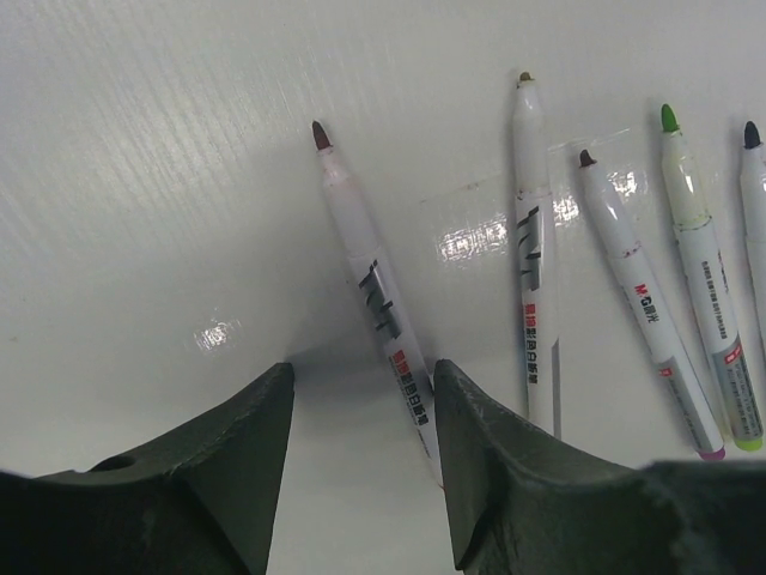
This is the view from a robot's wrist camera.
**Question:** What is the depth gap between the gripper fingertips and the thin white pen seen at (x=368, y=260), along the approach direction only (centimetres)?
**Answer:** 1.5 centimetres.

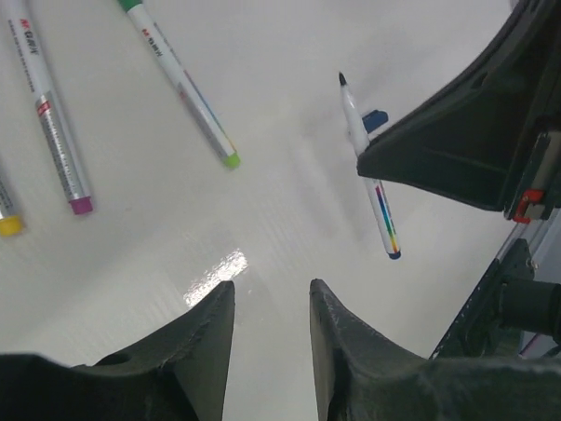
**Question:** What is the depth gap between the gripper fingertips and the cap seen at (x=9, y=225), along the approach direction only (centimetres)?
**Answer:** 2.7 centimetres.

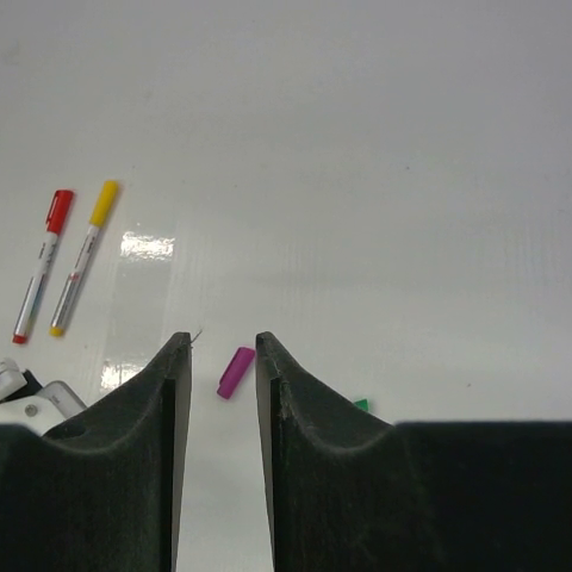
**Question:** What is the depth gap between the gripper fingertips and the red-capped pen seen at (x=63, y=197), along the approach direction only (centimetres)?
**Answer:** 24.5 centimetres.

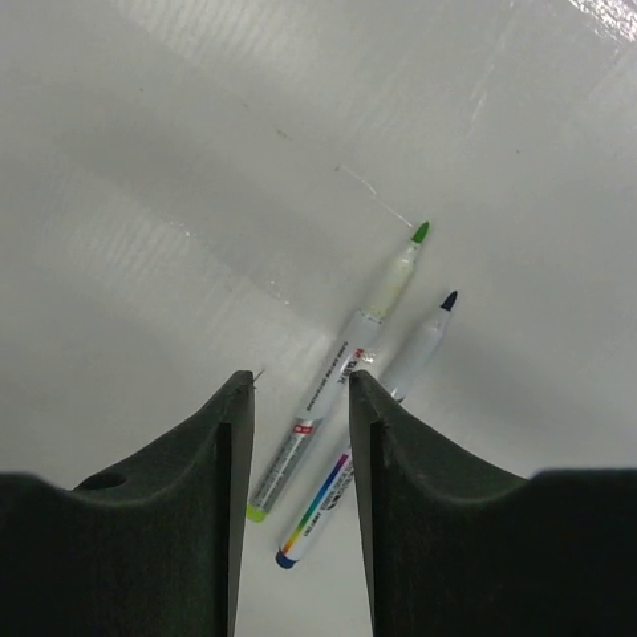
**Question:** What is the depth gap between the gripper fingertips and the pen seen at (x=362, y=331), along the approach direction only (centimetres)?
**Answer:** 3.2 centimetres.

